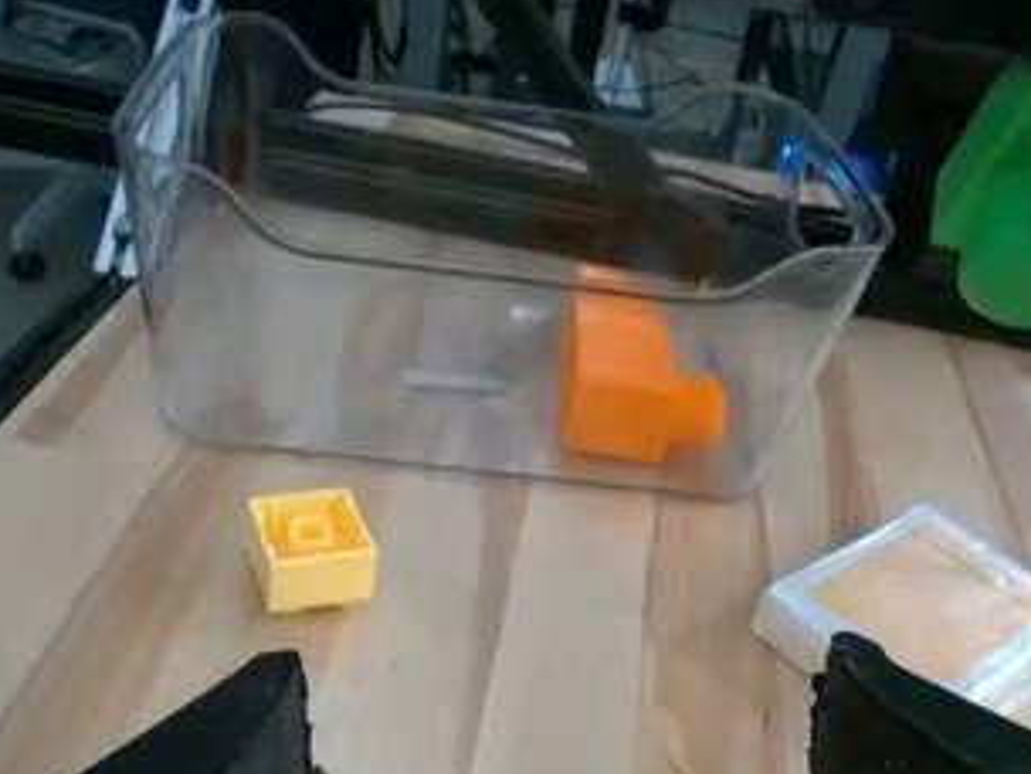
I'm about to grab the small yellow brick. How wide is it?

I'd say 35 millimeters.

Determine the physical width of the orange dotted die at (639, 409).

I'd say 52 millimeters.

